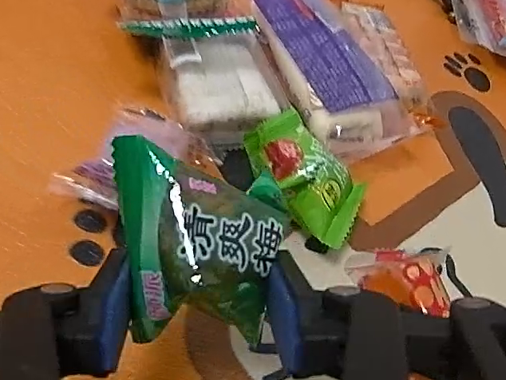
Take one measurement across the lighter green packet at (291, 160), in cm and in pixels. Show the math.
Actual size ≈ 6.0 cm
Edges: (259, 125), (351, 227)
Size in pixels = √((351 − 259)² + (227 − 125)²) = 137 px
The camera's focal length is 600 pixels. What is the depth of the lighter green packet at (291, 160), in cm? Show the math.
Depth = focal length × actual size / size in pixels = 600 × 6.0 / 137 = 26.3 cm
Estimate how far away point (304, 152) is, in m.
0.25
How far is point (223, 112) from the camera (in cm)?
26.6
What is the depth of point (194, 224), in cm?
13.8
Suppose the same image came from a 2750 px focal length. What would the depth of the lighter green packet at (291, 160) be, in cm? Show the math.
Depth = focal length × actual size / size in pixels = 2750 × 6.0 / 137 = 120.4 cm
